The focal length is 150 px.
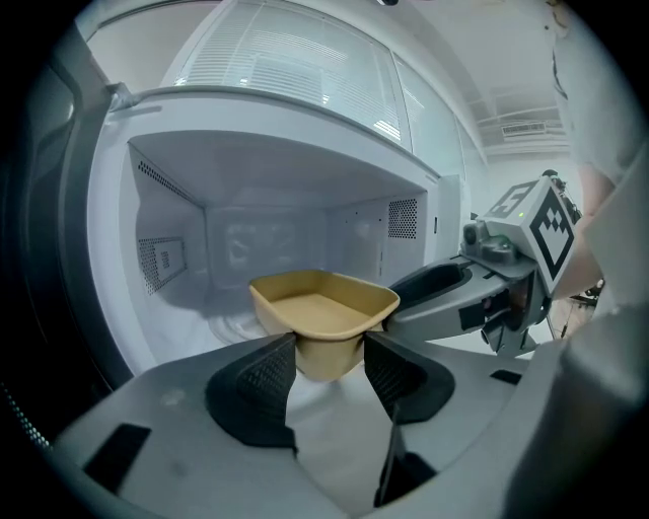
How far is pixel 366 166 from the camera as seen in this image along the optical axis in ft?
0.392

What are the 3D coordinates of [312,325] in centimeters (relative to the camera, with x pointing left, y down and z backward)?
(1.3, 6.0, -13.3)

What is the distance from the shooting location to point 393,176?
0.138 m

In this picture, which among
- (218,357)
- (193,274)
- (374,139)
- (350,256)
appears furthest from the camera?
(350,256)

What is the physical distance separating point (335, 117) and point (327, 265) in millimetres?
348

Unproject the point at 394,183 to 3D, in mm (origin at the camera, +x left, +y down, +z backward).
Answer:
(-77, -87, -156)

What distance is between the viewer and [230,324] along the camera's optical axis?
0.167 m

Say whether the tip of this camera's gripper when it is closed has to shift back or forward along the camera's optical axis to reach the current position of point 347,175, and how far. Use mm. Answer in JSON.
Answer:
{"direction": "forward", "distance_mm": 34}

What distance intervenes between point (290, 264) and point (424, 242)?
11.57 inches

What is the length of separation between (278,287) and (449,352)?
0.535 feet

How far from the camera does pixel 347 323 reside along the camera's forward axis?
0.442 feet

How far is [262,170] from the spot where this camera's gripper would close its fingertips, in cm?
15.4

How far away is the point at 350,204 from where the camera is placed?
30.3cm

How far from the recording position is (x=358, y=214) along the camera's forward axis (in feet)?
0.947

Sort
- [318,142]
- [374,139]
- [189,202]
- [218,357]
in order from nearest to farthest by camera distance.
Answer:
[218,357] → [318,142] → [374,139] → [189,202]

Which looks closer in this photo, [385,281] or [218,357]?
[218,357]

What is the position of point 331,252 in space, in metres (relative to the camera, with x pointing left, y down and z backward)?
(-0.009, -0.017, -0.393)

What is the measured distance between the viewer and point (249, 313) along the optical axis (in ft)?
0.659

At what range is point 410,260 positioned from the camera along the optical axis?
20.6 centimetres

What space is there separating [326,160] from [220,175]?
0.347 feet

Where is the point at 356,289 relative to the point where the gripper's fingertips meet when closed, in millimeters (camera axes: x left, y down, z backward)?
(-22, -23, -44)

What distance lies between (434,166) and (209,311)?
1297 mm

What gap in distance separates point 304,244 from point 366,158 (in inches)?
11.42

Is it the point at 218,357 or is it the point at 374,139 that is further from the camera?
the point at 374,139

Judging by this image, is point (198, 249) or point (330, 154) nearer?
point (330, 154)

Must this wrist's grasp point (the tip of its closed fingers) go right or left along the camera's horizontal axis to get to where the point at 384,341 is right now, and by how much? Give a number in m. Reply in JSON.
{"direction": "right", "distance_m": 0.023}

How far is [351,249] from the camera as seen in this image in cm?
32.1
